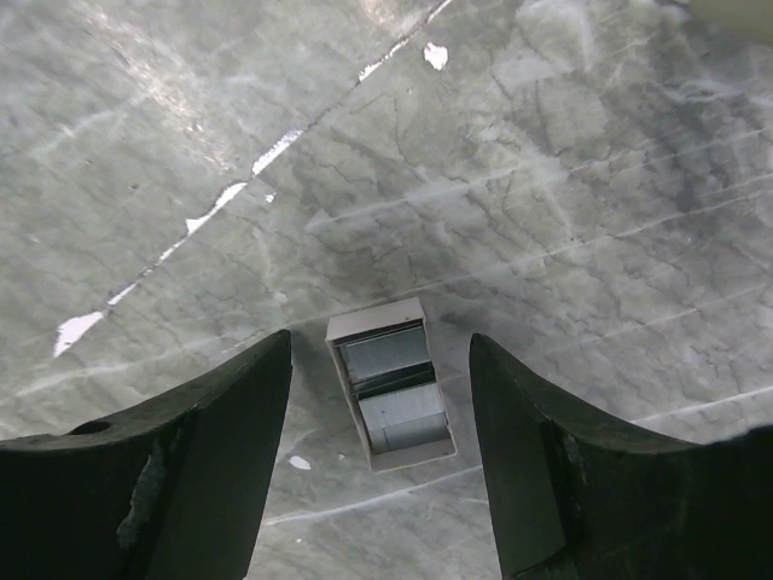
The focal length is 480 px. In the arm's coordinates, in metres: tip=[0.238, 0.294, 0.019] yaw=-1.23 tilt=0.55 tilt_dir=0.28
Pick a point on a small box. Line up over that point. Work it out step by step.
Small box: at (379, 347)
Going straight down, the gripper lands at: (378, 346)
Gap right in the image ≈ 0.000 m
Gap up in the image ≈ 0.000 m
Image right, in the arm's axes = (cos(yaw), sin(yaw)) = (cos(-1.23), sin(-1.23)) = (0.334, -0.942)
Image up, in the arm's axes = (-sin(yaw), cos(yaw)) = (0.942, 0.334)
Move = gap right × image right + gap up × image up = 0.000 × (0.334, -0.942) + 0.000 × (0.942, 0.334) = (0.000, 0.000) m
Goal = tip + move = (0.238, 0.294) + (0.000, 0.000) = (0.238, 0.294) m
Distance to move = √(0.000² + 0.000²) = 0.000 m
Lined up before the move (within 0.02 m)? 0.000 < 0.02, so yes
